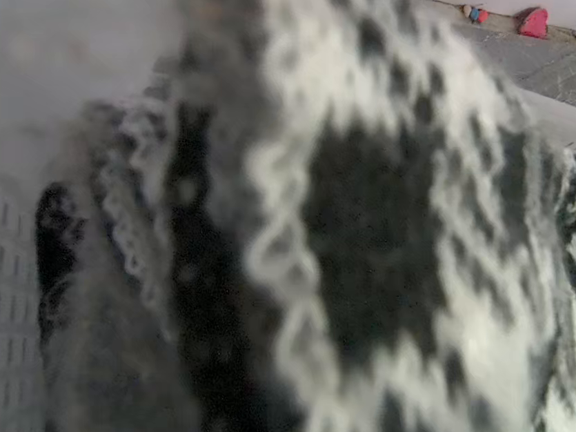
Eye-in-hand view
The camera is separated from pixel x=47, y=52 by 12.3 centimeters.
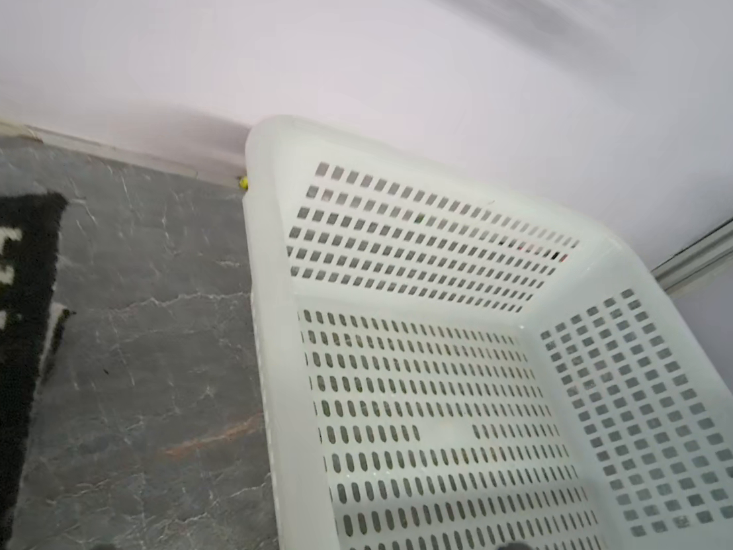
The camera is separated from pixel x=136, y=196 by 28.8 centimeters.
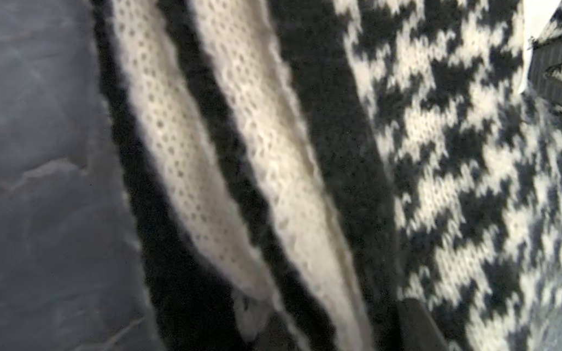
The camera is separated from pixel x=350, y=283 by 8.5 centimeters.
